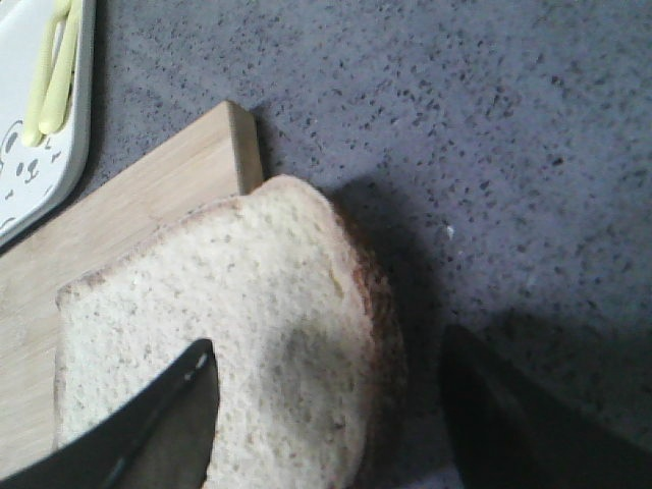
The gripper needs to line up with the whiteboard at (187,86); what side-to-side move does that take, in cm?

whiteboard not found

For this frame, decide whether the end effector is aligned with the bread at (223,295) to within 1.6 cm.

no

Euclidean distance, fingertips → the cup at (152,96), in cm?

not in view

